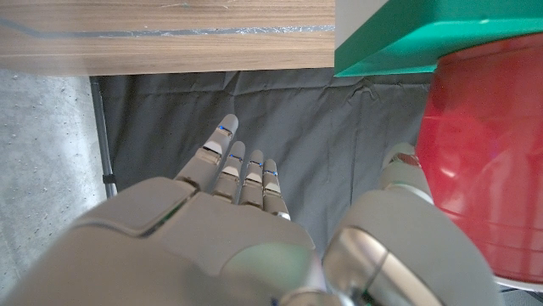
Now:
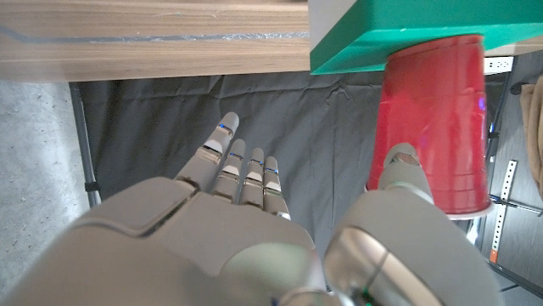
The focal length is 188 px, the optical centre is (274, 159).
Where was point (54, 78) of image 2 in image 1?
[76, 72]
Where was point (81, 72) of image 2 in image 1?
[98, 67]
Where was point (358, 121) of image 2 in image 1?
[383, 124]
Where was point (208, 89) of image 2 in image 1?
[223, 86]
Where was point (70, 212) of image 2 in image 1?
[89, 202]
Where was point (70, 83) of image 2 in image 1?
[91, 77]
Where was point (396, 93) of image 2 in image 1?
[451, 107]
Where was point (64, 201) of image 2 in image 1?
[84, 191]
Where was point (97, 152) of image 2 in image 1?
[115, 146]
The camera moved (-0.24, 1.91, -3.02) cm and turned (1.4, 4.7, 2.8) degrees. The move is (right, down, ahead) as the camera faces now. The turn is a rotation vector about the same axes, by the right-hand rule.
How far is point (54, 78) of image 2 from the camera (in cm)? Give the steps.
Match in image 1: (76, 72)
Lens distortion: small, but non-square pixels can throw off triangulation
Depth by eye ≈ 42.9 cm
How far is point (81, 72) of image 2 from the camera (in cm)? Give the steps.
Match in image 1: (98, 67)
Lens distortion: small, but non-square pixels can throw off triangulation
Depth by eye ≈ 40.5 cm
